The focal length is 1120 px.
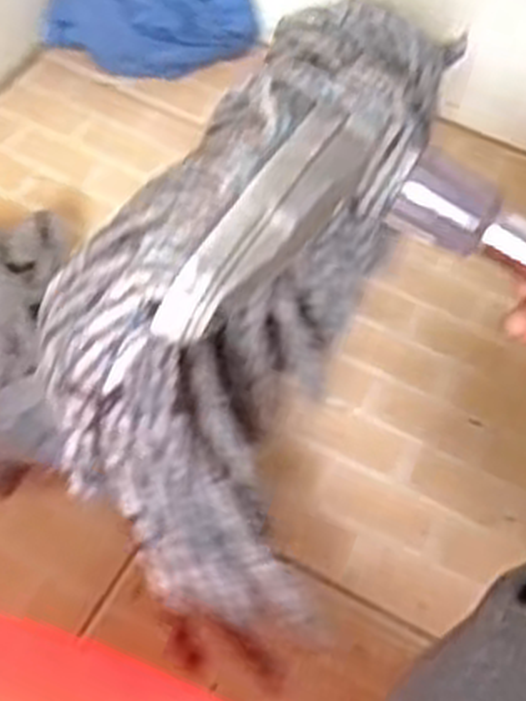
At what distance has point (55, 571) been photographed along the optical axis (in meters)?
0.658

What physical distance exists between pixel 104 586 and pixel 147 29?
46.4 centimetres

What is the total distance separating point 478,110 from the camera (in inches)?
36.58

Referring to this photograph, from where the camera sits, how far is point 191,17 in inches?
35.82

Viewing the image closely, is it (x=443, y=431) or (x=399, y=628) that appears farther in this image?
(x=443, y=431)

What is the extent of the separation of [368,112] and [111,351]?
0.177 metres

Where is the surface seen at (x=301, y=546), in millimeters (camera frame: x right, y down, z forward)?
(22, 115, 682)

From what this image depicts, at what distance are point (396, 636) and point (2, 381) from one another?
0.269 meters

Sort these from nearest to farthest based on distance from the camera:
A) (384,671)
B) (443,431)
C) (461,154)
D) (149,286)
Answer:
1. (149,286)
2. (384,671)
3. (443,431)
4. (461,154)

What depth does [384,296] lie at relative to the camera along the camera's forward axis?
0.815m

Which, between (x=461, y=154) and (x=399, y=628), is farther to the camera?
(x=461, y=154)

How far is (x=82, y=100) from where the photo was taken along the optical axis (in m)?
0.905

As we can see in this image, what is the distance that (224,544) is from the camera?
0.518 metres

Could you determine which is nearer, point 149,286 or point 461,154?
point 149,286

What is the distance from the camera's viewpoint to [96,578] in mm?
659

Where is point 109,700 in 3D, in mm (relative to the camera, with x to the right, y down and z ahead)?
(-58, 131, 436)

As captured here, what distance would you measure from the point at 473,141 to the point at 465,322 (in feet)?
0.712

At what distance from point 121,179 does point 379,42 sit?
0.356 m

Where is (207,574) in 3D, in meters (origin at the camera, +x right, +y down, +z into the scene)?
(-0.025, 0.099, 0.515)

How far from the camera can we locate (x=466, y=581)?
27.00 inches

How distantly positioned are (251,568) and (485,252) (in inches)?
6.96

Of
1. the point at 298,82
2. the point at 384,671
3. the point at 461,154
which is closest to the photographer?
the point at 298,82

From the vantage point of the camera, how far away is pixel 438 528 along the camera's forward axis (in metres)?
0.708
